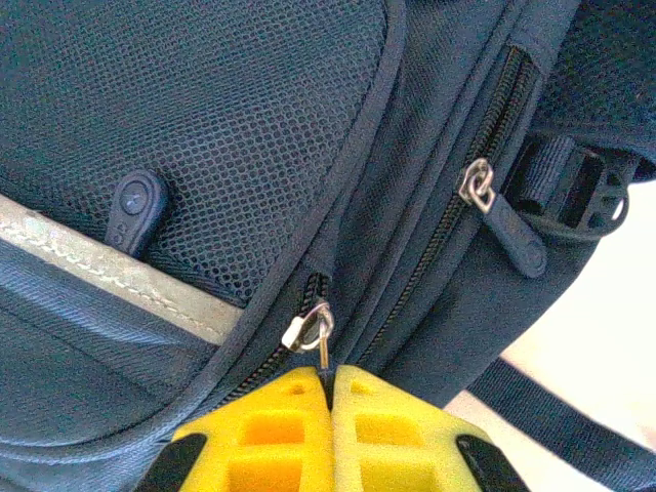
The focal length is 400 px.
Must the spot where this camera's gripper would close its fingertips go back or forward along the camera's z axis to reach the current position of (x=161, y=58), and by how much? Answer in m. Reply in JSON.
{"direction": "forward", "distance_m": 0.024}

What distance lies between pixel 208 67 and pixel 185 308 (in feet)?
0.225

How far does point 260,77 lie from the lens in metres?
0.110

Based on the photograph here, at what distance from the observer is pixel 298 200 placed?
0.102m

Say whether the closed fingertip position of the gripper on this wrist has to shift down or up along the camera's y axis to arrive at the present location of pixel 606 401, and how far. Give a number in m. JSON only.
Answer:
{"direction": "down", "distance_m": 0.036}

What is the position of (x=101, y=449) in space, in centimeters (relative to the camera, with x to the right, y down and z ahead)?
(-5.7, 5.2, 10.2)

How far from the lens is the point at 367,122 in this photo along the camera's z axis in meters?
0.103

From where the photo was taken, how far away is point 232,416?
6.9 centimetres

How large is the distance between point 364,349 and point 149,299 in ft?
0.206

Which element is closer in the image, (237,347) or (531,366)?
(237,347)

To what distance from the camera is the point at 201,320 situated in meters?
0.100

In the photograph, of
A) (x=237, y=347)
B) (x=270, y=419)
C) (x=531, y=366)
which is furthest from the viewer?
(x=531, y=366)

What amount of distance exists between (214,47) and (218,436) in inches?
4.10

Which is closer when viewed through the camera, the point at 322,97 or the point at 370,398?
the point at 370,398

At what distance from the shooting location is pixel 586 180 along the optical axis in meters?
0.137

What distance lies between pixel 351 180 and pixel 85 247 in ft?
0.229

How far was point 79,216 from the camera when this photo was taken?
0.353ft

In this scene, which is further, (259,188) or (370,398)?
(259,188)

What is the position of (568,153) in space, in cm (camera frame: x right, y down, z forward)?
(8.3, -3.2, 13.6)

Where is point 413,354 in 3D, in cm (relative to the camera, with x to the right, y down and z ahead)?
(2.9, 3.6, 13.5)

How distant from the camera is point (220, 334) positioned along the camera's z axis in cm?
9.9

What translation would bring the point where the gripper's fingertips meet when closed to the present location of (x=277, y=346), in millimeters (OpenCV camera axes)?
(-13, -9, 5)

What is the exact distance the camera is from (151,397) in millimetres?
104

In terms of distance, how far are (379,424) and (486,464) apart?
0.020 meters

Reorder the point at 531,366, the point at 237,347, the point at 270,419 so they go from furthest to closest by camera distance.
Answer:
the point at 531,366 → the point at 237,347 → the point at 270,419

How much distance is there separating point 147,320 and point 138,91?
0.219ft

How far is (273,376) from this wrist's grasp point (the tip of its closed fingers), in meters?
0.016
